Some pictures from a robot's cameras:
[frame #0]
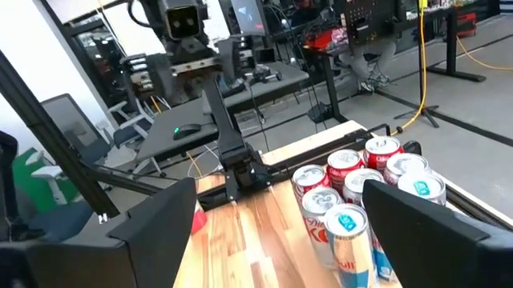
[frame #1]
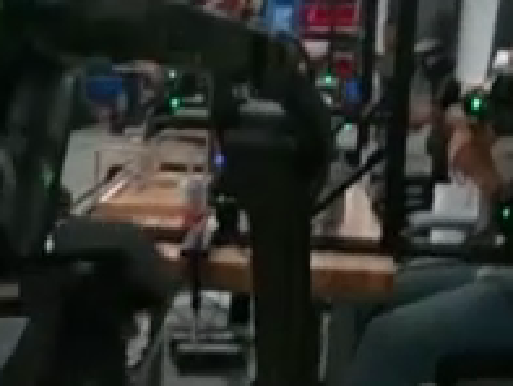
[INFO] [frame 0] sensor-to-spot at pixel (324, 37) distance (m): 2.56
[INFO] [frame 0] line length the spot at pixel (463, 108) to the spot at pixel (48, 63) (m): 4.07
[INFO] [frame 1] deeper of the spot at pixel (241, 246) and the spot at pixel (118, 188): spot at pixel (118, 188)
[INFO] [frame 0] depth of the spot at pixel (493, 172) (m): 1.56
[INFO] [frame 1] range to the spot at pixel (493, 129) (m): 1.99
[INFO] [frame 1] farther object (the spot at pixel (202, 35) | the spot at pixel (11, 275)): spot at pixel (202, 35)
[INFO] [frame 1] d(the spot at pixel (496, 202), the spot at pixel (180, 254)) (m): 0.70
